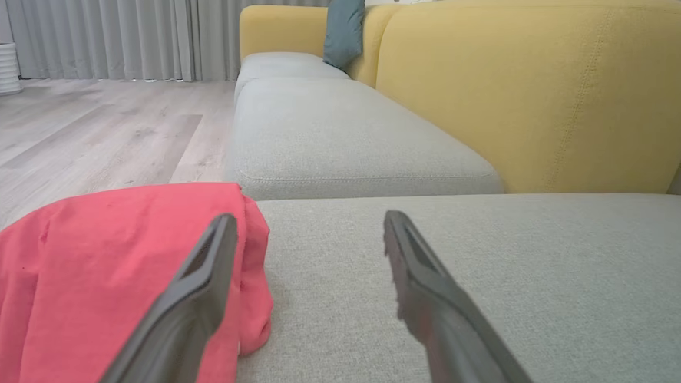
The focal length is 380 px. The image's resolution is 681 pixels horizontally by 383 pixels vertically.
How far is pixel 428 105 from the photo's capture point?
117.8 centimetres

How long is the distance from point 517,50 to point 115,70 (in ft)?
11.93

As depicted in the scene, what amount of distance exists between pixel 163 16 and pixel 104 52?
651mm

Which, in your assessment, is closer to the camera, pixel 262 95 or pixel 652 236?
pixel 652 236

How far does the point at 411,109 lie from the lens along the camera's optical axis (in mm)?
1305

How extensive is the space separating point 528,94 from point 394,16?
961 millimetres

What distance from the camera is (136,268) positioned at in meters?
0.23

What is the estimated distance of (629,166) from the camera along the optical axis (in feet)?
2.40

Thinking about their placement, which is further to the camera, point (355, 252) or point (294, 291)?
point (355, 252)

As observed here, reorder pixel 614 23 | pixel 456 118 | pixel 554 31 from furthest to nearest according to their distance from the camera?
pixel 456 118
pixel 554 31
pixel 614 23

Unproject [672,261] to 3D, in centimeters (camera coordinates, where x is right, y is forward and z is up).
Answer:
(35.3, 41.4, -7.4)

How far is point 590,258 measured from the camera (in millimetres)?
401

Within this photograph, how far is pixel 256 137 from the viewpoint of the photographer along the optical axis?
81.2 cm

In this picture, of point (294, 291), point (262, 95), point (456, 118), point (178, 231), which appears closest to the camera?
point (178, 231)

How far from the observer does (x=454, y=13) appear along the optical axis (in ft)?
3.59

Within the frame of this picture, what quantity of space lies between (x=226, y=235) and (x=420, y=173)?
2.158 ft

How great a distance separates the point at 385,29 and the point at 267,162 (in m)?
1.15

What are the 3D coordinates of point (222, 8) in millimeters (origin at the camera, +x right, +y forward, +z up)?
(-1076, 3325, 1678)

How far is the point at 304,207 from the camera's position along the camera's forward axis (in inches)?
19.29

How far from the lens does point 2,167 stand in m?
1.40

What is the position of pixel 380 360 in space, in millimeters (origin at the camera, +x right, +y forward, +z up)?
(28, 267, -120)

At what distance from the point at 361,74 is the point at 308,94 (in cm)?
73.6

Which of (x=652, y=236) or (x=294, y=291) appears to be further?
(x=652, y=236)
